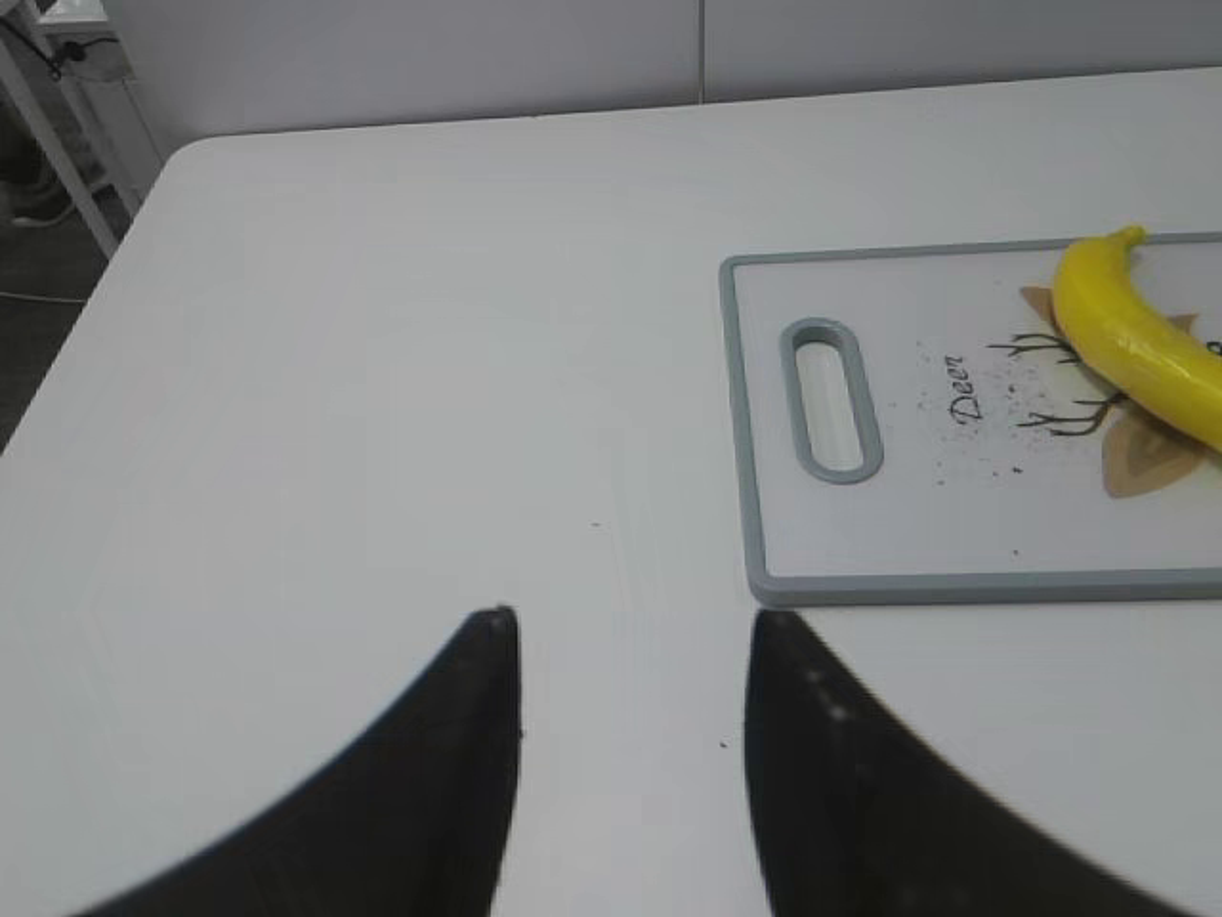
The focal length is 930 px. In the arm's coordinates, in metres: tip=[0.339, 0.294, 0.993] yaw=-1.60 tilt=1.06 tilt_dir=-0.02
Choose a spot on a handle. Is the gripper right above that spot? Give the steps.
Handle: at (804, 333)
Where the gripper would land: below the image
Gap right in the image ~ 0.092 m
Gap up in the image ~ 0.310 m
Image right, in the arm's axes = (cos(yaw), sin(yaw)) = (cos(-1.60), sin(-1.60)) = (-0.029, -1.000)
Image up, in the arm's axes = (-sin(yaw), cos(yaw)) = (1.000, -0.029)
Move = gap right * image right + gap up * image up = 0.092 * (-0.029, -1.000) + 0.310 * (1.000, -0.029) = (0.307, -0.101) m
Goal = tip + move = (0.339, 0.294) + (0.307, -0.101) = (0.646, 0.193) m
Distance to move = sqrt(0.307**2 + (-0.101)**2) = 0.323 m
Lined up (within 0.02 m)? 0.323 >= 0.02, so no
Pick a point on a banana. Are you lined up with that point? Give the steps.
Banana: at (1121, 339)
Where the gripper would land: below the image
Gap right in the image ~ 0.226 m
Gap up in the image ~ 0.264 m
Image right, in the arm's axes = (cos(yaw), sin(yaw)) = (cos(-1.60), sin(-1.60)) = (-0.029, -1.000)
Image up, in the arm's axes = (-sin(yaw), cos(yaw)) = (1.000, -0.029)
Move = gap right * image right + gap up * image up = 0.226 * (-0.029, -1.000) + 0.264 * (1.000, -0.029) = (0.257, -0.234) m
Goal = tip + move = (0.339, 0.294) + (0.257, -0.234) = (0.596, 0.060) m
Distance to move = sqrt(0.257**2 + (-0.234)**2) = 0.348 m
Lined up (within 0.02 m)? 0.348 >= 0.02, so no
